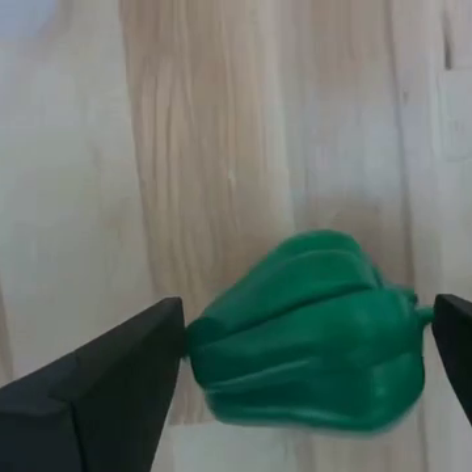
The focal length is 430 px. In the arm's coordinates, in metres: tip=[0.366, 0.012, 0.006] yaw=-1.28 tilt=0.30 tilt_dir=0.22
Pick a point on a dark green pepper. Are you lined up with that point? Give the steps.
Dark green pepper: at (306, 327)
Spot straight below the gripper: (309, 311)
Gap right in the picture ≈ -0.002 m
Gap up in the picture ≈ 0.000 m
Picture right, in the arm's axes = (cos(yaw), sin(yaw)) = (cos(-1.28), sin(-1.28)) = (0.287, -0.958)
Picture up, in the arm's axes = (-sin(yaw), cos(yaw)) = (0.958, 0.287)
Move = gap right × picture right + gap up × picture up = -0.002 × (0.287, -0.958) + 0.000 × (0.958, 0.287) = (-0.001, 0.002) m
New position = tip + move = (0.366, 0.012) + (-0.001, 0.002) = (0.365, 0.014) m
Distance to move = √((-0.001)² + 0.002²) = 0.002 m
Lined up (within 0.02 m)? 0.002 < 0.02, so yes
